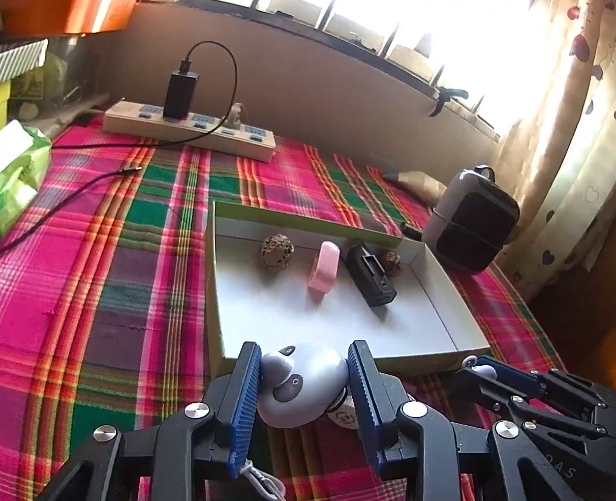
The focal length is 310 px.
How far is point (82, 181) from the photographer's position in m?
0.251

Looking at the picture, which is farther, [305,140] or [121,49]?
[305,140]

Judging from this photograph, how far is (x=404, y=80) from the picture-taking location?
0.576m

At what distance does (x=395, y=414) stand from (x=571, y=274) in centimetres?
117.5

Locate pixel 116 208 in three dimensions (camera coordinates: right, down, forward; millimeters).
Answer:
(-172, -40, 243)

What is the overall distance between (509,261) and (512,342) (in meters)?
0.679

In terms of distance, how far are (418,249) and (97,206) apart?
34.0 centimetres

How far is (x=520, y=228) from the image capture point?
0.538 m

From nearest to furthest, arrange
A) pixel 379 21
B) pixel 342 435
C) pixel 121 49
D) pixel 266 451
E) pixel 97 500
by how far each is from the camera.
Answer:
pixel 97 500 < pixel 266 451 < pixel 342 435 < pixel 121 49 < pixel 379 21

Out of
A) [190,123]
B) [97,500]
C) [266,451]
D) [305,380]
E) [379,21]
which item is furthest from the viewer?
[379,21]

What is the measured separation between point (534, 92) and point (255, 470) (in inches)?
31.18

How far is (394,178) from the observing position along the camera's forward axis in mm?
597

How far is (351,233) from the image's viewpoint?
0.310 metres

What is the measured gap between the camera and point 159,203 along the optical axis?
0.900 feet

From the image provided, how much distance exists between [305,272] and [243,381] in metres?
0.192

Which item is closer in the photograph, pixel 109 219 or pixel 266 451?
pixel 266 451

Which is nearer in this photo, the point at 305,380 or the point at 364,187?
the point at 305,380

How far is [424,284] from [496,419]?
171mm

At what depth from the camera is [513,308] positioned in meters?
0.417

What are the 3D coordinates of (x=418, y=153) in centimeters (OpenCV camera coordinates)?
(26.0, -23.0, 68.4)

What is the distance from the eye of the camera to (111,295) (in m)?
0.182

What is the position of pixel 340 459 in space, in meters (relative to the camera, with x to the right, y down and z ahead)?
(0.021, 0.126, 0.159)

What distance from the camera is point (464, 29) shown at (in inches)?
20.62
